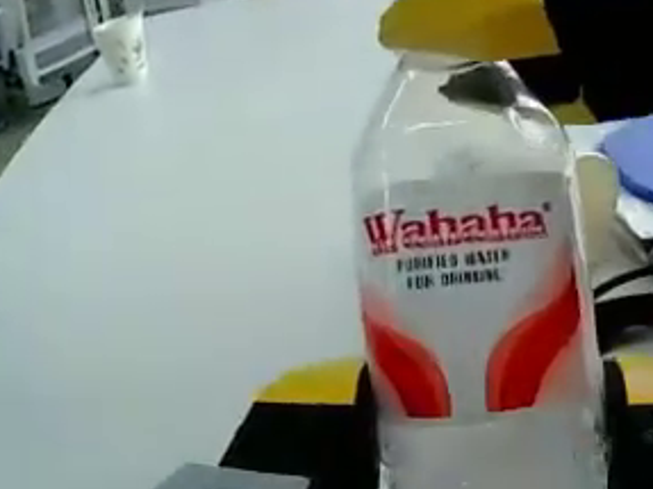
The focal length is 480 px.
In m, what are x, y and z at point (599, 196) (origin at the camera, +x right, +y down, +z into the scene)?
(0.124, -0.019, 0.194)

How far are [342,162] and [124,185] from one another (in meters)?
0.19

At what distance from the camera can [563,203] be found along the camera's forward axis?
0.284 feet

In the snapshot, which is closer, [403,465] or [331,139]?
[403,465]

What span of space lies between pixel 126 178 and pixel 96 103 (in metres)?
0.24

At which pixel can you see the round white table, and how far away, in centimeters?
(137,258), 30.8 centimeters

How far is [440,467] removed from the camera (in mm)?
88

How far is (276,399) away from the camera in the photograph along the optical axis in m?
0.10

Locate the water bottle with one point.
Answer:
(472, 380)

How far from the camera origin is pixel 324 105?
1.436 ft

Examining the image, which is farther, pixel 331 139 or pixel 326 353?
pixel 331 139

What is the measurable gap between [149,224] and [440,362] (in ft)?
0.96

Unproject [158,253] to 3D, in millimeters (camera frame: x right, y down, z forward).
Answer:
(-114, 10, 309)

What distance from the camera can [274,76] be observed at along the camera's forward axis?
1.698ft

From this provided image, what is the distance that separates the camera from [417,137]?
3.73 inches

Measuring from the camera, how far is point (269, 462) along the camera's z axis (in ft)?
0.27

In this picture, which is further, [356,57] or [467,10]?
[356,57]

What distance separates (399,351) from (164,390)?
17.4cm

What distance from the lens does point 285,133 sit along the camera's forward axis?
0.41 meters
